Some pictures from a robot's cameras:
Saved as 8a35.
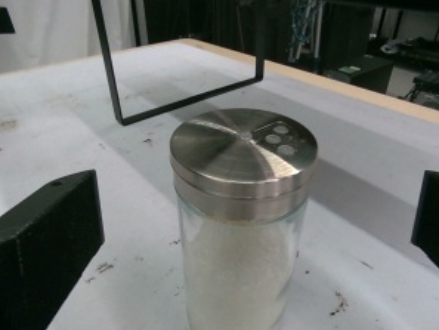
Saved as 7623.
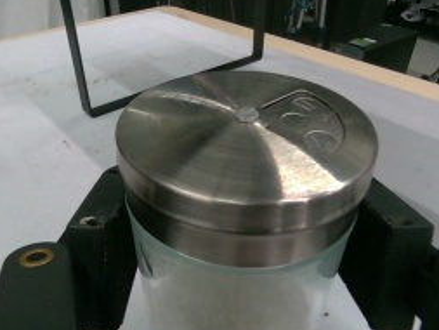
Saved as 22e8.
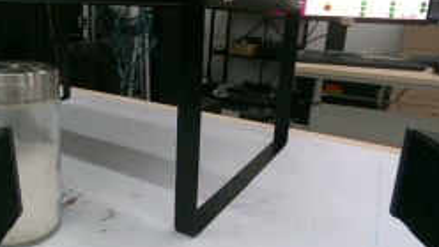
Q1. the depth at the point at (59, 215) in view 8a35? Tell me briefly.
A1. Roughly 7.3 centimetres.

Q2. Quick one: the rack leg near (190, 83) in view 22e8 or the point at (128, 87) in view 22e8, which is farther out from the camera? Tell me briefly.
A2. Probably the point at (128, 87) in view 22e8.

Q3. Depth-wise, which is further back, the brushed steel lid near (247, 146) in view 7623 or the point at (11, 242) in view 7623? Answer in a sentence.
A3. It would be the point at (11, 242) in view 7623.

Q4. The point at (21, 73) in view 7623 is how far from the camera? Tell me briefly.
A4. 38.6 centimetres or so.

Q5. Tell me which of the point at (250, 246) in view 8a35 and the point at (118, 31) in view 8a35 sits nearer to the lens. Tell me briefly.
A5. Closer: the point at (250, 246) in view 8a35

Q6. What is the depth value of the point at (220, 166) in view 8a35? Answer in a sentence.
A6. I'd say 9.3 centimetres.

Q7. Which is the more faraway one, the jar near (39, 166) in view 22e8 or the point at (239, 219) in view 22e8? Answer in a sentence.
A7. The point at (239, 219) in view 22e8 is farther.

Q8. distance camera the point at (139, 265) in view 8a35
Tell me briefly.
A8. Roughly 18.8 centimetres from the viewpoint.

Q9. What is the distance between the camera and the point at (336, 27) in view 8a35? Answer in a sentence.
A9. I'd estimate 216.0 centimetres.

